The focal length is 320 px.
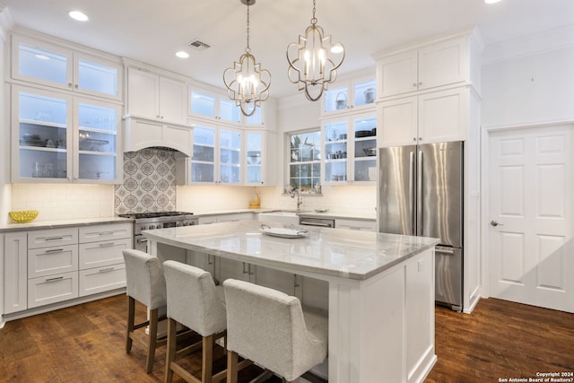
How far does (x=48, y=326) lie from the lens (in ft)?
10.1

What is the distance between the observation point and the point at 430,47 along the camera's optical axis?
3.62 metres

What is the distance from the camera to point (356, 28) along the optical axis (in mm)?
3406

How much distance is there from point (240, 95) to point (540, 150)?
11.2 ft

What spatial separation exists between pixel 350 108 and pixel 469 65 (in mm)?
1685

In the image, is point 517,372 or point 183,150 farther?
point 183,150

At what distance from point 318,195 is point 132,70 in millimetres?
3382

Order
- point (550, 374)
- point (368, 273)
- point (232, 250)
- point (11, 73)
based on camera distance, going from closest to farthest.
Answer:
point (368, 273), point (232, 250), point (550, 374), point (11, 73)

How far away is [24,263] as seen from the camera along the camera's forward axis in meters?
3.24

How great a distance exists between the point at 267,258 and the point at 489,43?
3828 millimetres

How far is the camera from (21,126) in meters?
3.45

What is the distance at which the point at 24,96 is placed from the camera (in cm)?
346

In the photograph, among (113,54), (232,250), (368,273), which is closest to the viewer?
(368,273)

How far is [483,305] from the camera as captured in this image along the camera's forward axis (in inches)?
144

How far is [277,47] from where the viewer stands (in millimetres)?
3928

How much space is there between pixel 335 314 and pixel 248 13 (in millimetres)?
2873

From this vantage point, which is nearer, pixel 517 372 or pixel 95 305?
pixel 517 372

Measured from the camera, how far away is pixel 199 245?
212 cm

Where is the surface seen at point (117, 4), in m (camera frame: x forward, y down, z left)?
(2.96, -1.75, 1.59)

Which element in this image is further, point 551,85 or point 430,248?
point 551,85

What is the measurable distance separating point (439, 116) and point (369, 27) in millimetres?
1243

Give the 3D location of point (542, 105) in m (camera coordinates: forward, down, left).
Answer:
(3.54, -0.96, -2.85)

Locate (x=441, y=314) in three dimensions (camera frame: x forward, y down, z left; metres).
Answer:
(3.39, 1.32, -1.66)
